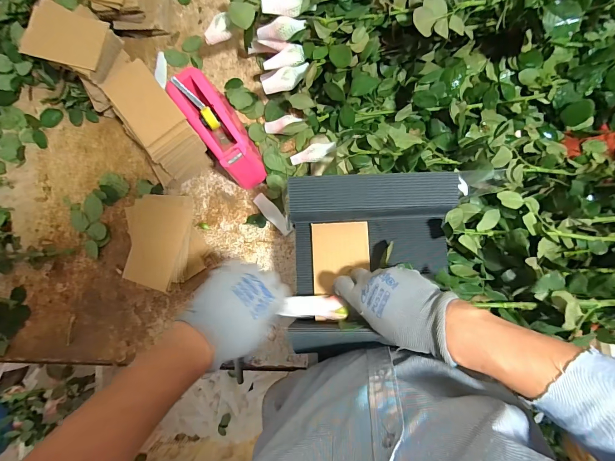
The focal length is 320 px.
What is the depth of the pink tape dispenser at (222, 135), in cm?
55.0
